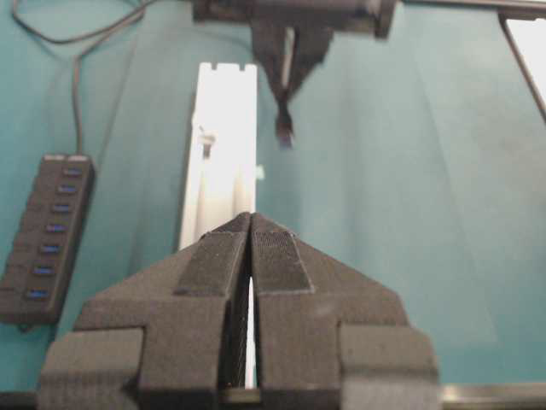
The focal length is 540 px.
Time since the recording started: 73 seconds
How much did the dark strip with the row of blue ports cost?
The photo can't tell us what it cost.

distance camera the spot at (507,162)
approximately 545 millimeters

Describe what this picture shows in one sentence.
A dark gripper is in front of a teal surface with a long white rail-like piece, a dark strip with blue ports on a cable, and a blurry dark device at the top.

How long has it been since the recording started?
73 seconds

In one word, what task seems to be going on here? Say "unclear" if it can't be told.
Unclear

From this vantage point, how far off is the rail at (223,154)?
approximately 503 millimeters

